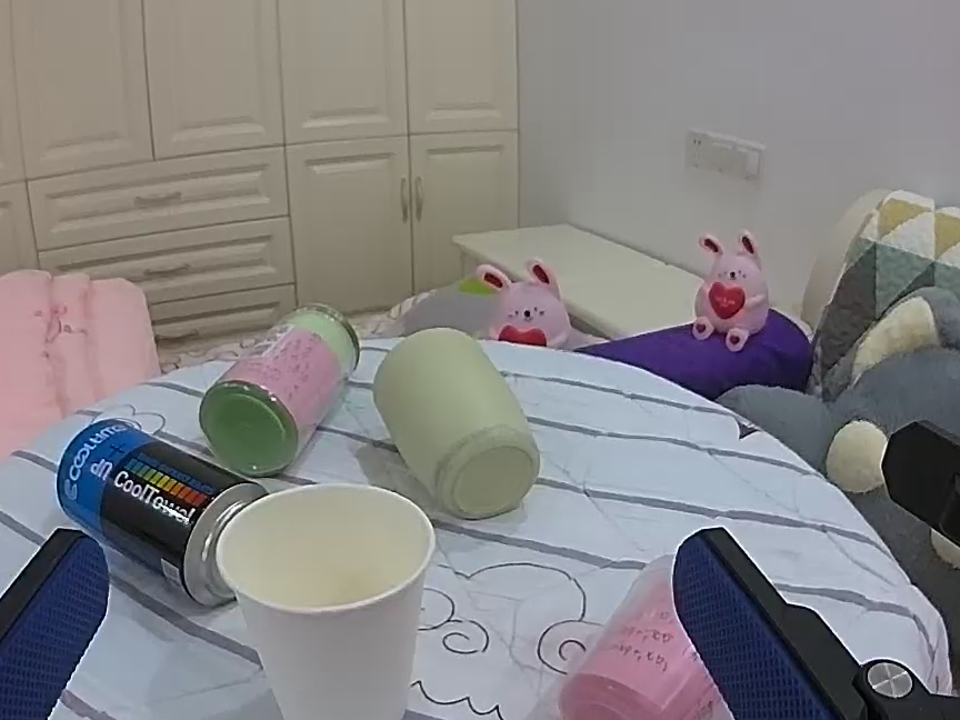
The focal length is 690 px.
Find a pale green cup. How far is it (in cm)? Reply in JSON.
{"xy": [457, 435], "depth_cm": 35.4}
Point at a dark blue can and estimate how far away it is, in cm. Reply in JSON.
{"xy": [151, 505], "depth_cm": 29.9}
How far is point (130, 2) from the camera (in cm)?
170.4
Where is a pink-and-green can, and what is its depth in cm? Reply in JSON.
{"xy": [278, 388], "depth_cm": 39.8}
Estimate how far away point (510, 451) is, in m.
0.354
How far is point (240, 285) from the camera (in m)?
2.092
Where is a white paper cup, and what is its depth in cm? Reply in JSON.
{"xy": [335, 613], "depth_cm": 19.2}
